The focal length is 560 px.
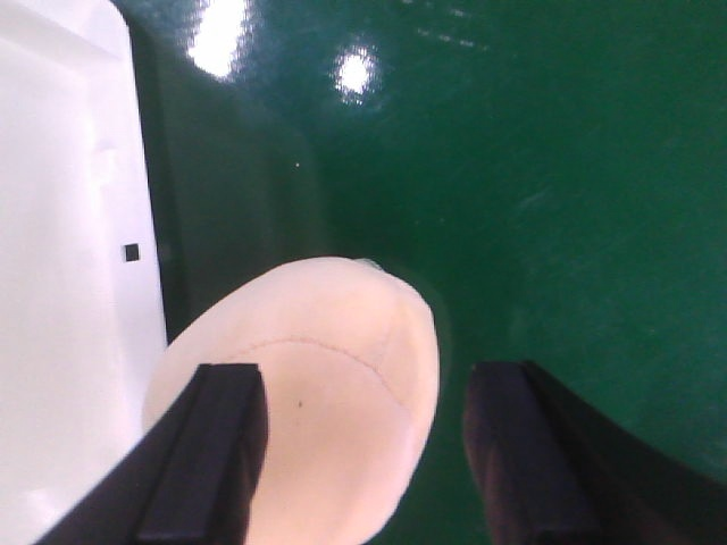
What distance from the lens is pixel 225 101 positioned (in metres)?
0.224

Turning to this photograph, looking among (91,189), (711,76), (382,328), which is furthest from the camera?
(91,189)

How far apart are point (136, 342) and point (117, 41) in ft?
0.387

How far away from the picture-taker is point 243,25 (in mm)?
221

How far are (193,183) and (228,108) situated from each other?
3.3 cm

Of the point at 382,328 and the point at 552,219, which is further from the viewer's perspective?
the point at 552,219

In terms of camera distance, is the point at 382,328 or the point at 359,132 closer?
the point at 382,328

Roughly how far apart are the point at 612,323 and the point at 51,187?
0.204m

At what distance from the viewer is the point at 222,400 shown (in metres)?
0.095

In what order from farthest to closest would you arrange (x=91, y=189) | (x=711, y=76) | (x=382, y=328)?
(x=91, y=189) > (x=711, y=76) > (x=382, y=328)

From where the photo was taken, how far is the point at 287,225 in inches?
8.59

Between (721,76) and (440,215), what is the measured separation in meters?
0.103

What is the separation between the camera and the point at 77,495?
214 millimetres

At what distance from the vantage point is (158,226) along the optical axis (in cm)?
23.2

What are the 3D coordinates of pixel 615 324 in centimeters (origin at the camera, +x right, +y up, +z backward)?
(8.7, -2.4, -19.6)

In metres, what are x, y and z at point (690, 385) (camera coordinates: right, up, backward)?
(0.110, -0.044, -0.190)

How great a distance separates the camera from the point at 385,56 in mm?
209

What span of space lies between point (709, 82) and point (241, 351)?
0.575 feet

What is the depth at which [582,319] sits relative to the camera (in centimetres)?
19.8

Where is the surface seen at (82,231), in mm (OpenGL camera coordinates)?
(-108, 9, -217)

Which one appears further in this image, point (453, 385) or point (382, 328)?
point (453, 385)

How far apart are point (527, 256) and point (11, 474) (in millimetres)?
196

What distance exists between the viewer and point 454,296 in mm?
207
